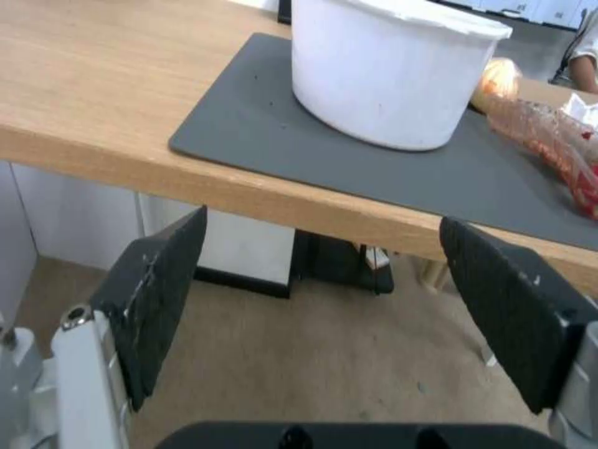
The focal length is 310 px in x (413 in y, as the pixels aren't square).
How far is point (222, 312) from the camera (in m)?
1.124
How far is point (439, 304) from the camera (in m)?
1.344
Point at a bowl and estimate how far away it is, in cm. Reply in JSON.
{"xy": [386, 81], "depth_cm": 27.2}
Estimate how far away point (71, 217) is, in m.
1.054
